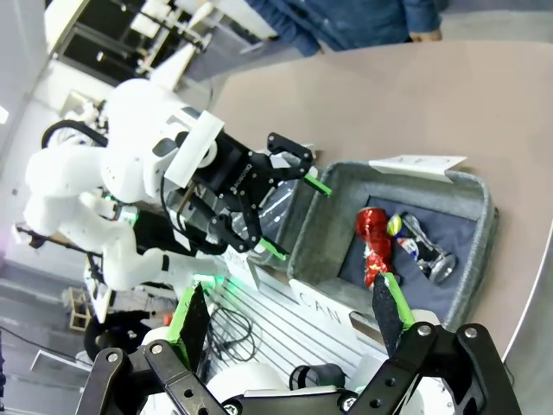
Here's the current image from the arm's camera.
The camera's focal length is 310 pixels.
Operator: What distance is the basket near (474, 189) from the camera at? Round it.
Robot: 14 inches.
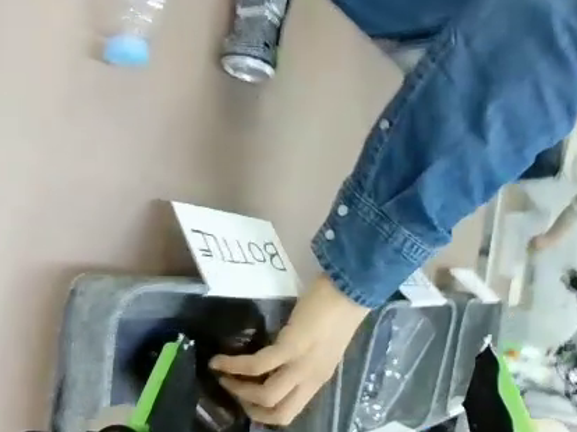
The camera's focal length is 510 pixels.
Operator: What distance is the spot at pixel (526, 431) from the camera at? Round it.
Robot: 4 inches.
